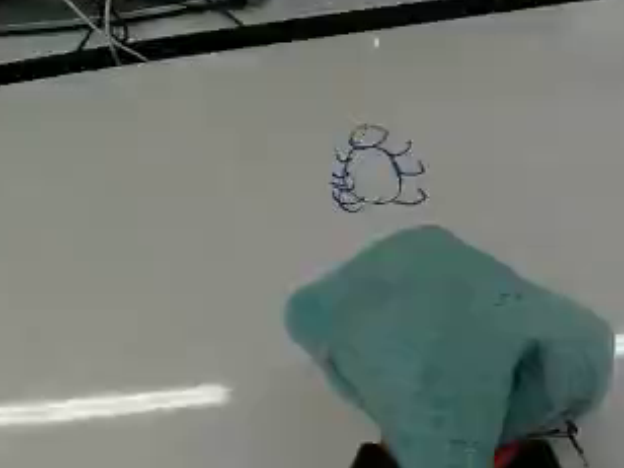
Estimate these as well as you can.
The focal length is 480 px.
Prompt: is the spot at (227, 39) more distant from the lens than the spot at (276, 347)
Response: Yes.

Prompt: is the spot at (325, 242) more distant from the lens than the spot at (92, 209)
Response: No.

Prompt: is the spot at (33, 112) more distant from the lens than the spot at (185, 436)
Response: Yes.

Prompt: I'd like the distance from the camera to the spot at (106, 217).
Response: Approximately 45.1 cm.

